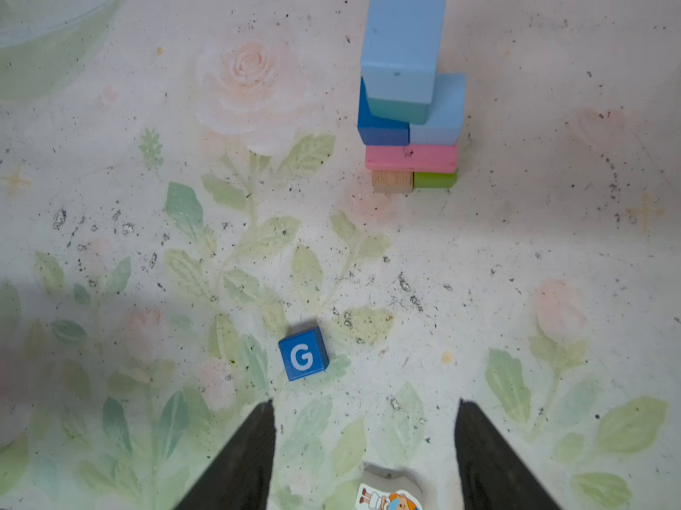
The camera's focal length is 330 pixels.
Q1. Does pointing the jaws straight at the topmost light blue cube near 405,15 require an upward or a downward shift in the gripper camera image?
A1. up

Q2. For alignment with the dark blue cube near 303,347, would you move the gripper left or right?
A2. left

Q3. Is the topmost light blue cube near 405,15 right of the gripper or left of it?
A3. right

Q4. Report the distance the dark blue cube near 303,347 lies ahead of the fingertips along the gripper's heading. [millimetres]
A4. 125

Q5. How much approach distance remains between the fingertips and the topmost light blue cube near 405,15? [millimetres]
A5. 91

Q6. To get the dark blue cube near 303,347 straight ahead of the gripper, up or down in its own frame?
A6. down

